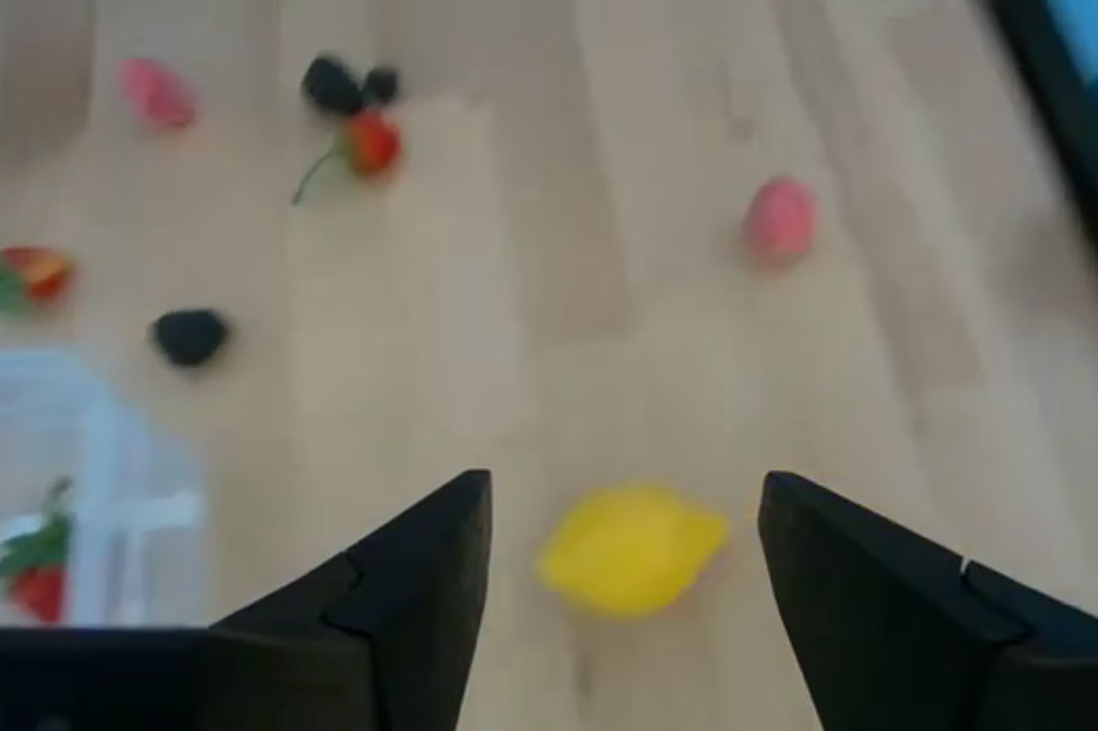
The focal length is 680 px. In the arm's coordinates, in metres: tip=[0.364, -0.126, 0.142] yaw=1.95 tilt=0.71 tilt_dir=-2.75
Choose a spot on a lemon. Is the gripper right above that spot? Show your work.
Lemon: pixel (632, 551)
Spot straight below the gripper: (590, 572)
Gap right in the image ≈ 0.013 m
Gap up in the image ≈ 0.007 m
Image right, in the arm's axes = (cos(yaw), sin(yaw)) = (cos(1.95), sin(1.95)) = (-0.370, 0.929)
Image up, in the arm's axes = (-sin(yaw), cos(yaw)) = (-0.929, -0.370)
Move = gap right * image right + gap up * image up = 0.013 * (-0.370, 0.929) + 0.007 * (-0.929, -0.370) = (-0.011, 0.009) m
New position = tip + move = (0.364, -0.126) + (-0.011, 0.009) = (0.353, -0.117) m
Distance to move = sqrt((-0.011)^2 + 0.009^2) = 0.014 m
Lined up (within 0.02 m)? 0.014 < 0.02, so yes
